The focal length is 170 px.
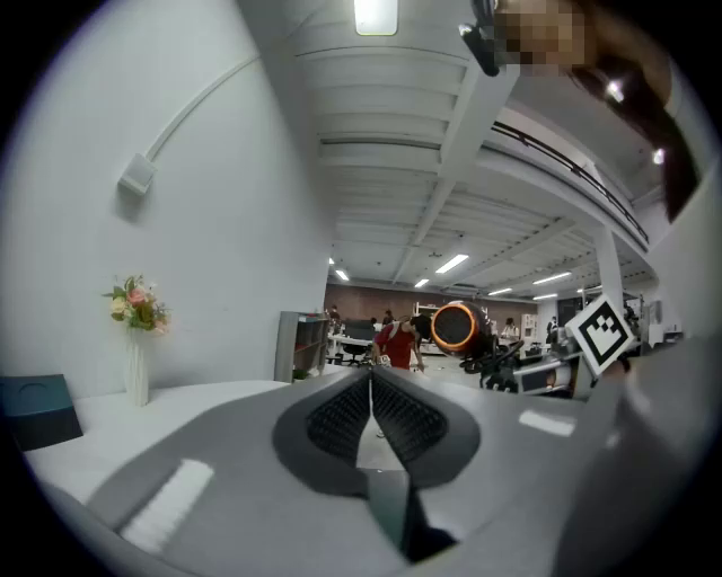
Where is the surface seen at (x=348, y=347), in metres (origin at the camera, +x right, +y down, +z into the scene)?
(-0.342, 1.396, 3.688)

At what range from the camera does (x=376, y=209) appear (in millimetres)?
2291

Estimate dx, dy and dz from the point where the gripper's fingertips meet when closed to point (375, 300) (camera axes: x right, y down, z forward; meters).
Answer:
(0.315, 0.340, 4.477)

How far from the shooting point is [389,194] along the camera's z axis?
1.96 meters

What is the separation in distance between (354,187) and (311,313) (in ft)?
5.11

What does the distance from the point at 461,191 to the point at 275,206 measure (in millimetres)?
1950

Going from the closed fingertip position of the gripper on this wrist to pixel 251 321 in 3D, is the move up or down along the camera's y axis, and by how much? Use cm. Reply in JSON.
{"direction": "down", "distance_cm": 13.8}

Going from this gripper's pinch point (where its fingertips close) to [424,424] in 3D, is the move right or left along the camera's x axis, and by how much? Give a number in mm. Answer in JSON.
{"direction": "right", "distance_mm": 20}

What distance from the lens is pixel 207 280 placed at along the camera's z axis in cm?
52.0

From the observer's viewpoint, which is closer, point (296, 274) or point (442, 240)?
point (296, 274)

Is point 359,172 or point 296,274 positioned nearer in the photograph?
point 296,274

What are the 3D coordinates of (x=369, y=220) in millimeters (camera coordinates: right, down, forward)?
(99, -1046, 2598)

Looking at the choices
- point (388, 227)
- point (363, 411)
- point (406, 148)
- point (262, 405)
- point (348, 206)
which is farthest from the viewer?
point (388, 227)

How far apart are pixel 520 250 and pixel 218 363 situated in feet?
13.30

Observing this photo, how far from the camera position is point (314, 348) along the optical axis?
5.020 ft

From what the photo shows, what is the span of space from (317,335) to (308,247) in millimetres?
831

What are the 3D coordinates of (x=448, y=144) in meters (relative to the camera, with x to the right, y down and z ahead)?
(0.669, -1.112, 1.023)

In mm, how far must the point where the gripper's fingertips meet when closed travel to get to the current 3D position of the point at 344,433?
48

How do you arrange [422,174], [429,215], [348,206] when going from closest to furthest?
[422,174] < [429,215] < [348,206]

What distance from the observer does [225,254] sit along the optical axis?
59.9 cm

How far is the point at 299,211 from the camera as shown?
3.962 feet

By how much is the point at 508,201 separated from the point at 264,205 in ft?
8.26

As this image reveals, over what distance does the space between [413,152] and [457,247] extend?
91.12 inches

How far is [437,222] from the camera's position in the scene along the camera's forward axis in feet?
7.87

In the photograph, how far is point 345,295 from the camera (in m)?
4.64

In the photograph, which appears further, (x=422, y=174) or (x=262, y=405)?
(x=422, y=174)

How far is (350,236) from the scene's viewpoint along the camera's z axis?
10.488ft
